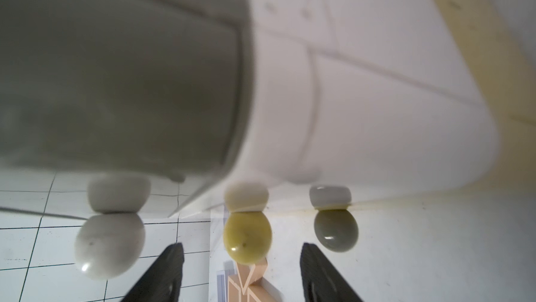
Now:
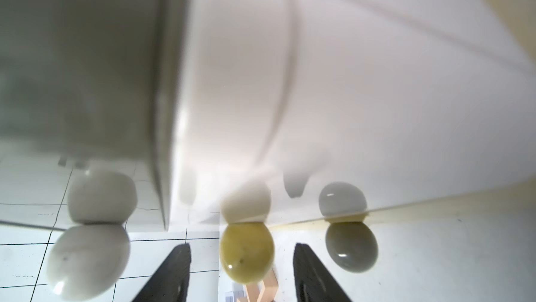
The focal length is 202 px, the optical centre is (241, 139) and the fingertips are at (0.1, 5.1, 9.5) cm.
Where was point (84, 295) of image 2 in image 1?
[108, 274]
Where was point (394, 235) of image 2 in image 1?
[371, 220]
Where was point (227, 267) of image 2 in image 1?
[230, 250]
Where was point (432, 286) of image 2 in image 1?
[398, 262]
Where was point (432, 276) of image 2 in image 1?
[399, 254]
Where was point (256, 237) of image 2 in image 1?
[257, 225]
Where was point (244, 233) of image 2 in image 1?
[246, 221]
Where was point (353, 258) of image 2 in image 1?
[337, 240]
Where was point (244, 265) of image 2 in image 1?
[246, 248]
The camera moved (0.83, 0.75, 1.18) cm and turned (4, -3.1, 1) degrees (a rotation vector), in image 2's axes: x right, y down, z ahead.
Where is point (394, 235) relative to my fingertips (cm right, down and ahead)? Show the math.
Same point in image 1: (371, 220)
Lens distortion: small
Without the rotation = (371, 220) rotated by (-4, 3.1, -1) degrees = (393, 238)
Shift in y = 238 - 235 = 3 px, too small to triangulate
Depth by eye: about 13.5 cm
Right of the camera: about 10.3 cm
Down from the camera: about 6.0 cm
Offset = (right, down, depth) - fingertips = (10.3, 6.0, 13.5) - (0.1, 5.1, 9.5) = (10.2, 0.9, 4.0) cm
Between the fingers? no
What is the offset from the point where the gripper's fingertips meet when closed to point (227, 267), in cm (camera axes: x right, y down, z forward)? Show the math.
Same point in image 1: (230, 250)
Lens distortion: small
Without the rotation = (230, 250) rotated by (-4, 3.1, -1) degrees = (243, 269)
Shift in x = 243 - 227 = 16 px
Pixels from centre = 243 - 241 = 2 px
Depth = (focal length * move right - pixels from centre * move ahead) / shift = (202 * 0.83 - 2 * 1.18) / 16 = (167.66 - 2.36) / 16 = 165.3 / 16 = 10.3 cm
Right of the camera: about -0.8 cm
Down from the camera: about 6.0 cm
Offset = (right, down, depth) - fingertips = (-0.8, 6.0, 10.3) - (0.1, 5.1, 9.5) = (-0.9, 0.9, 0.8) cm
Between the fingers? maybe
